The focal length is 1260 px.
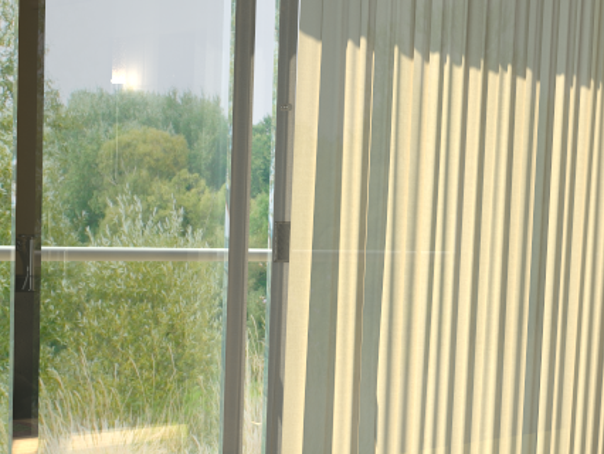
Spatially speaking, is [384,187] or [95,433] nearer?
[95,433]

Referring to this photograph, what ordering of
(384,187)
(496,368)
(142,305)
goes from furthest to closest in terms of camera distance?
(496,368), (384,187), (142,305)

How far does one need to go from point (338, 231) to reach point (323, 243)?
0.17ft

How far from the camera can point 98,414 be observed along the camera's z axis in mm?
3240

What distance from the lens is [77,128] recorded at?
125 inches

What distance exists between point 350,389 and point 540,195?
0.99 metres

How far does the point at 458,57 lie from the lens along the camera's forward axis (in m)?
3.75

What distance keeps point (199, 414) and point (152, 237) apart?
51cm

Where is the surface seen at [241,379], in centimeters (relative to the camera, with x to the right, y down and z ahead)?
(-17, 43, 352)

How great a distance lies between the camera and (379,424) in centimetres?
362

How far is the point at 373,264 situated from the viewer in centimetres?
356

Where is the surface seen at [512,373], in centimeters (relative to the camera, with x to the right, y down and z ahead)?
(68, 47, 399)

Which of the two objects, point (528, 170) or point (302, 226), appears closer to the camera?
point (302, 226)

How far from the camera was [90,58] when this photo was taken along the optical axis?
3199mm

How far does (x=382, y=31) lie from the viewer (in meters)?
3.55

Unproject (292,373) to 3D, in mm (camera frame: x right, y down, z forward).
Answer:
(-25, 395, 3379)

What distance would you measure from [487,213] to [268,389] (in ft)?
2.85

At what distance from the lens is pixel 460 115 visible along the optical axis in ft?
12.4

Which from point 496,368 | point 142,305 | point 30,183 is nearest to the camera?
point 30,183

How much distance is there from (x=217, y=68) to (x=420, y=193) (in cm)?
69

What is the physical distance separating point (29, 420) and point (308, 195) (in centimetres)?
92

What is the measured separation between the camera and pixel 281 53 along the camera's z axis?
3613mm
